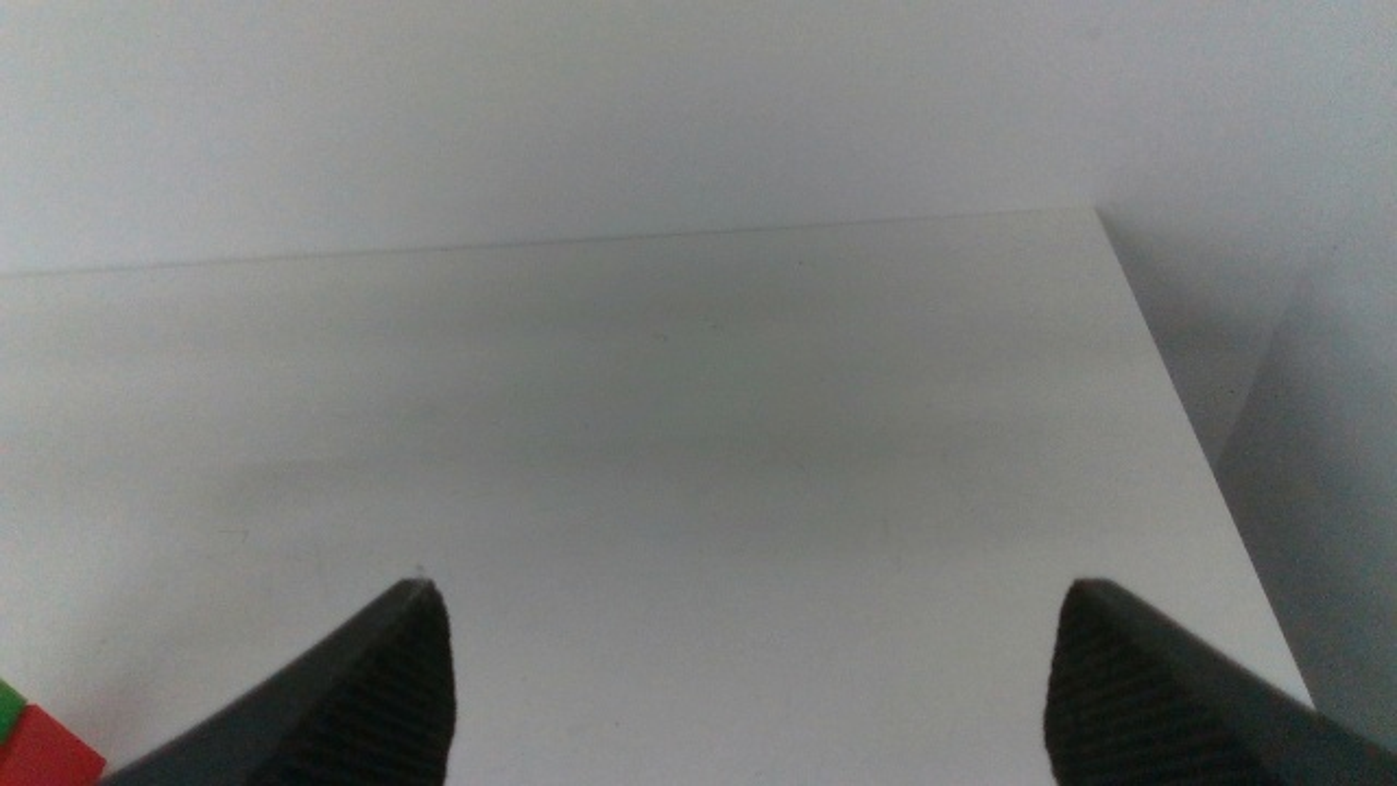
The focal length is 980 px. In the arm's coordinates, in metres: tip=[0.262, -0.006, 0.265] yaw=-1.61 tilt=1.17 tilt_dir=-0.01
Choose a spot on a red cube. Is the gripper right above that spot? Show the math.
Red cube: pixel (49, 749)
Going straight down, the gripper lands: below the image
Offset right in the image ≈ -0.258 m
Offset up in the image ≈ 0.109 m
Image right, in the arm's axes = (cos(yaw), sin(yaw)) = (cos(-1.61), sin(-1.61)) = (-0.039, -0.999)
Image up, in the arm's axes = (-sin(yaw), cos(yaw)) = (0.999, -0.039)
Move = offset right × image right + offset up × image up = -0.258 × (-0.039, -0.999) + 0.109 × (0.999, -0.039) = (0.119, 0.253) m
New position = tip + move = (0.262, -0.006) + (0.119, 0.253) = (0.381, 0.247) m
Length of the move = √(0.119² + 0.253²) = 0.280 m
Lined up (within 0.02 m)? 0.280 ≥ 0.02, so no
